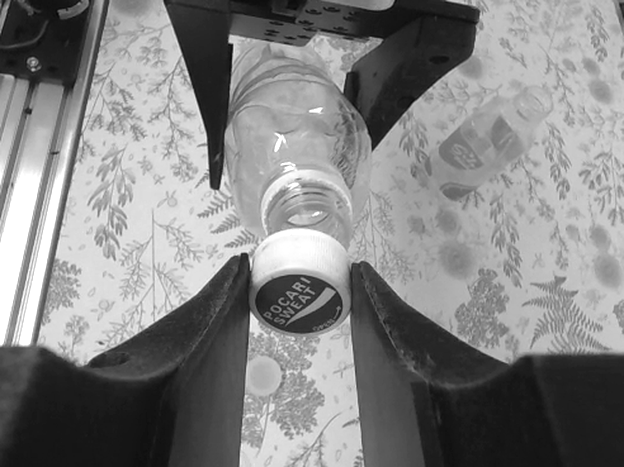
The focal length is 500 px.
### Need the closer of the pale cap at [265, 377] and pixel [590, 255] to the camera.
Of the pale cap at [265, 377] and pixel [590, 255], nearest the camera position is the pale cap at [265, 377].

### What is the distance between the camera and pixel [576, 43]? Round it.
The estimated depth of pixel [576, 43] from the camera is 69 centimeters.

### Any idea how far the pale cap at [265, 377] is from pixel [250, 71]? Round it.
From the pale cap at [265, 377] to pixel [250, 71] it is 28 centimeters.

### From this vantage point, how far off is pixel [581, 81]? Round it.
Along the camera's viewing axis, pixel [581, 81] is 67 centimeters out.

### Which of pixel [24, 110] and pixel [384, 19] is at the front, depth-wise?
Between pixel [384, 19] and pixel [24, 110], the nearer to the camera turns out to be pixel [384, 19].

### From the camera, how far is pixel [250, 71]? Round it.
Pixel [250, 71] is at a depth of 22 centimeters.

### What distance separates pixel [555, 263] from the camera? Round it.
The camera is separated from pixel [555, 263] by 55 centimeters.

